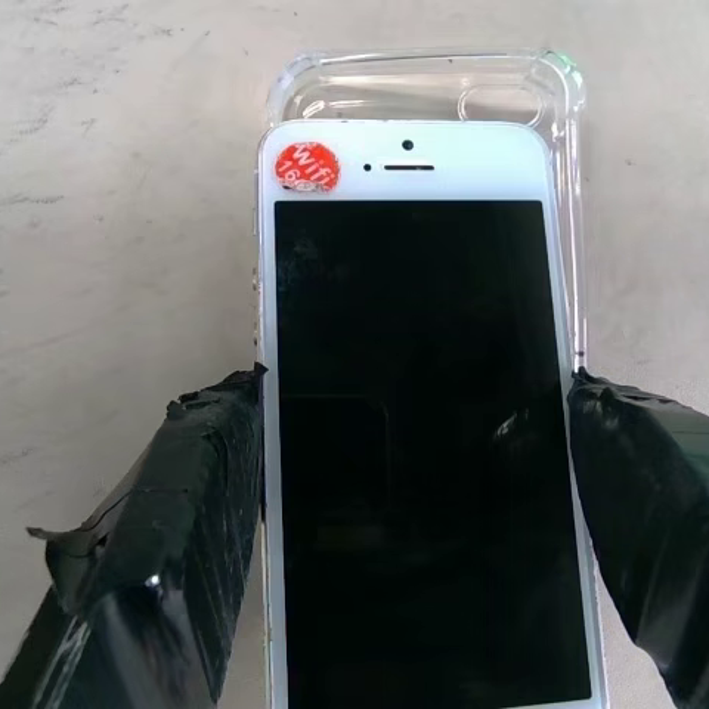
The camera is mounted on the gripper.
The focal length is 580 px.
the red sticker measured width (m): 0.012
